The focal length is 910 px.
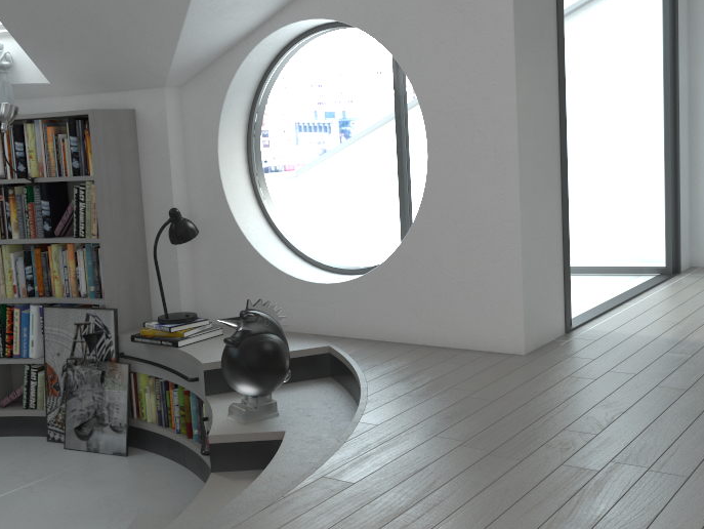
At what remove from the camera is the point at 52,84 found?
5.78 m

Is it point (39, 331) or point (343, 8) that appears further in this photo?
point (39, 331)

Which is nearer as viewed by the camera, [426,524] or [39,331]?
[426,524]

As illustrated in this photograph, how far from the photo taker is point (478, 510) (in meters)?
2.69

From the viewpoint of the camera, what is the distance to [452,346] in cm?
473

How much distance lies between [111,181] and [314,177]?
1997 centimetres

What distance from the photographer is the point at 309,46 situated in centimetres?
3494

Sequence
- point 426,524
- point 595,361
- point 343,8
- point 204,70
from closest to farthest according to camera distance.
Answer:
point 426,524 < point 595,361 < point 343,8 < point 204,70

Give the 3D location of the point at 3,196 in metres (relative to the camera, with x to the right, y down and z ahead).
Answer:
(-2.21, -0.43, 5.79)

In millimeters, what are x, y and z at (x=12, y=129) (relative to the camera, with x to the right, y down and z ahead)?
(-2116, -842, 5690)

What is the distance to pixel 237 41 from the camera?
524 cm

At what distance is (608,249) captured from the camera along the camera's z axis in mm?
27793

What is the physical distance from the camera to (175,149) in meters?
5.58

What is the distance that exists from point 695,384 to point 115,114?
365 cm

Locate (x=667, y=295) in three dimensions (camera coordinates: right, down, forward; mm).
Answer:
(2030, 201, 5813)

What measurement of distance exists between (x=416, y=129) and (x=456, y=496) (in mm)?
39337

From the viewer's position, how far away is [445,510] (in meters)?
2.70

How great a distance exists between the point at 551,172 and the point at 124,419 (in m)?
2.87

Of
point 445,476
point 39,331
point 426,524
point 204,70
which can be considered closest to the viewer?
point 426,524

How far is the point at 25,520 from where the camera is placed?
4578 millimetres

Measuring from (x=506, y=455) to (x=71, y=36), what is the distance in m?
3.58

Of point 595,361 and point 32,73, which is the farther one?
point 32,73

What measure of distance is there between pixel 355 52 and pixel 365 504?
3355 cm
